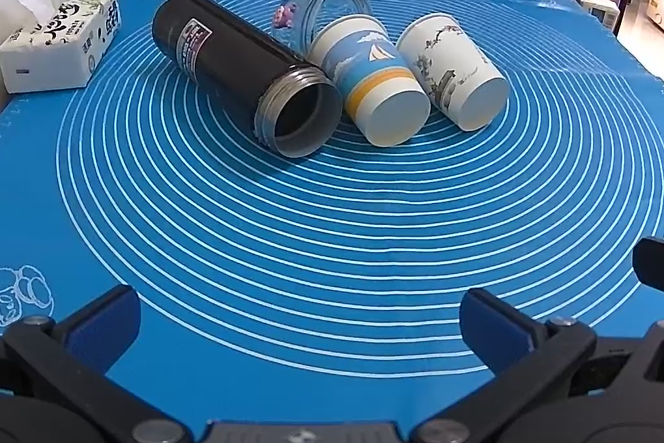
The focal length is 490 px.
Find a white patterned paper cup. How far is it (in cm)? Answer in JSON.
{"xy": [455, 79], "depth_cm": 32.6}
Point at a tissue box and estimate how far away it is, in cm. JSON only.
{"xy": [60, 49], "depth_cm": 37.4}
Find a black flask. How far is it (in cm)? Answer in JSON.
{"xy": [246, 69], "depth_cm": 31.0}
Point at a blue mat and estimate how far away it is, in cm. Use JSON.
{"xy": [367, 245], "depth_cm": 26.9}
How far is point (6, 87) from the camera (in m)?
0.405
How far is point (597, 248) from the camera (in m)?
0.260
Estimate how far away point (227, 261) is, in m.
0.260
